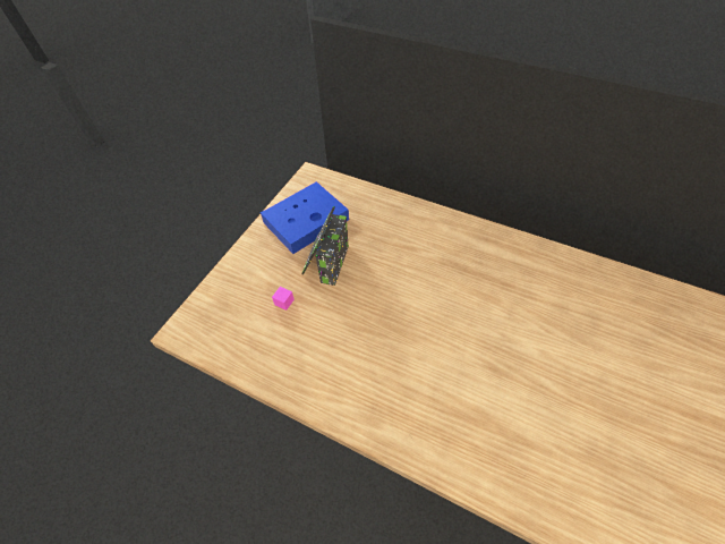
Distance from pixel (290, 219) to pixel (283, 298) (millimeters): 209
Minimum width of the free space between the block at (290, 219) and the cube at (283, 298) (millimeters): 105
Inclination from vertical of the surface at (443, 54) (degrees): 0
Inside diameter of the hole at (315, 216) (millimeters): 27
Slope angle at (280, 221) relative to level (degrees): 1
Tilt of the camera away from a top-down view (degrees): 36
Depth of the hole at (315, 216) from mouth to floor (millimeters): 11
